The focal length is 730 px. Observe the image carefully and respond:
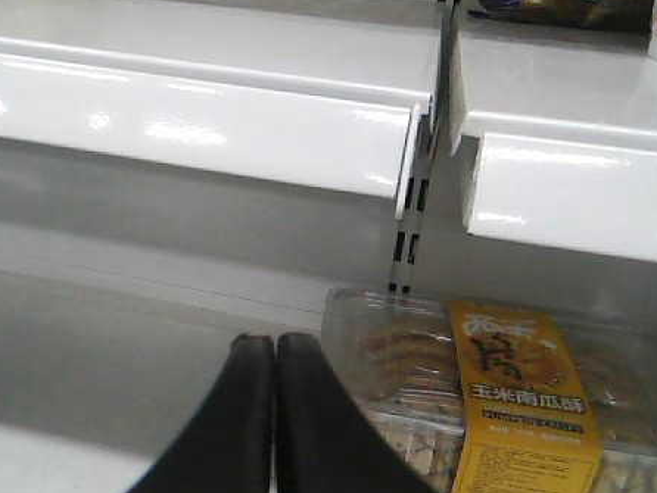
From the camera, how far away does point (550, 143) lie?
19.9 centimetres

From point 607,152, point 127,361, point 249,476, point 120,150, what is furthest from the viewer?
point 127,361

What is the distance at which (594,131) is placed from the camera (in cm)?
20.3

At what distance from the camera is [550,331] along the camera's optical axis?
522mm

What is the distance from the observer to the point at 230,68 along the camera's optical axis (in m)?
0.24

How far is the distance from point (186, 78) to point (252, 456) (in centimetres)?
17.5

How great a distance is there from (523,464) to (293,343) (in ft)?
1.15

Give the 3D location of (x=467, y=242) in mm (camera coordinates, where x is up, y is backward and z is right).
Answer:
(4, -615, 115)

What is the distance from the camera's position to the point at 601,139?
202 millimetres

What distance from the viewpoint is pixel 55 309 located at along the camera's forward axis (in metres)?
0.66

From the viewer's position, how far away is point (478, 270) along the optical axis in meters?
0.62

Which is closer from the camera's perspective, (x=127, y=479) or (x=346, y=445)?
(x=346, y=445)

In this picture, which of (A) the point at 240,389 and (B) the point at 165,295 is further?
(B) the point at 165,295

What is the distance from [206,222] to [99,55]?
414 mm

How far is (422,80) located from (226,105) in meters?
0.07

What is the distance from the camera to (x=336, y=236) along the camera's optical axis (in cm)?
63.4

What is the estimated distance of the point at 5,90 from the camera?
0.24m

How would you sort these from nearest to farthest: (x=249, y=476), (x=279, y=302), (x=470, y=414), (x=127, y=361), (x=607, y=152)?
(x=249, y=476), (x=607, y=152), (x=470, y=414), (x=127, y=361), (x=279, y=302)

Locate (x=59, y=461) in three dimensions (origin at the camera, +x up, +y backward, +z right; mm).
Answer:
(-145, -488, -181)

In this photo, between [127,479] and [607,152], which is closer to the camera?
[607,152]

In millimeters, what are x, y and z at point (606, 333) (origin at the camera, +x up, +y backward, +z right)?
(-61, -543, 197)

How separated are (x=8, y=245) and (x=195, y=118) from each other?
0.54 metres
